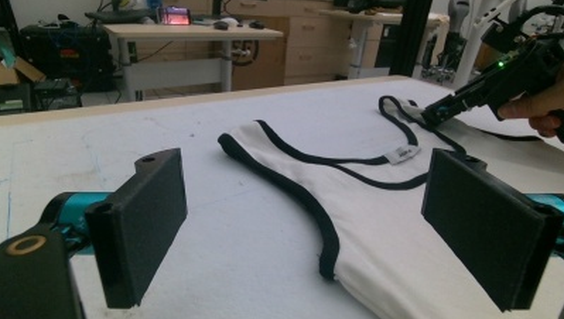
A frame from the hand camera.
please estimate depth for the surface at (75, 163)
A. 0.25 m B. 0.36 m C. 0.53 m D. 0.78 m
A

What's the depth to the surface at (348, 28)?
A. 2.03 m B. 2.87 m C. 4.07 m D. 1.44 m
B

Who's farther from the camera here, the surface at (201, 99) or the surface at (266, 31)?
A. the surface at (266, 31) B. the surface at (201, 99)
A

If you measured from the camera, would the surface at (67, 76) or the surface at (313, 24) be closer?
A. the surface at (67, 76) B. the surface at (313, 24)
A

If I drew a straight line from the surface at (201, 99) to the surface at (348, 28), how long would it be?
A. 15.92 m B. 2.81 m C. 8.93 m D. 5.00 m
B

For this image, determine the depth of the surface at (277, 67).
A. 2.46 m B. 4.93 m
A

Could you tell me how far apart the surface at (277, 67) and the surface at (266, 31) really are?
A. 0.64 m B. 0.90 m
B

